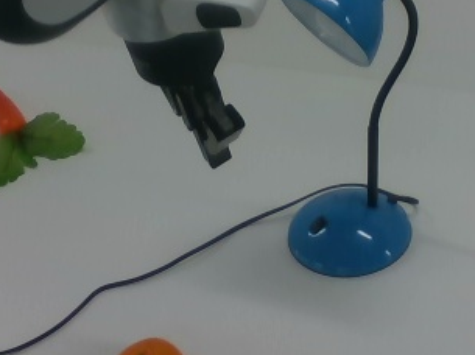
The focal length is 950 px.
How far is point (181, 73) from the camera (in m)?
0.730
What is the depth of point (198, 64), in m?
0.730
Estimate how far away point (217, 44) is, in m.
0.742
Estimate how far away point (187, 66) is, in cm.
72.7
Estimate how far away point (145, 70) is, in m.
0.735
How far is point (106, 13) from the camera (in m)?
0.695
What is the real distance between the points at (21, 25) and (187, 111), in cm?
21.2
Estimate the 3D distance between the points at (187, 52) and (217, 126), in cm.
6.8
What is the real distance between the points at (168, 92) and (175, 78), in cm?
6.0
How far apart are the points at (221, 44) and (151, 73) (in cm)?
6.2
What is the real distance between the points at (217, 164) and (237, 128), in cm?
8.6
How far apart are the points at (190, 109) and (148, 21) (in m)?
0.119
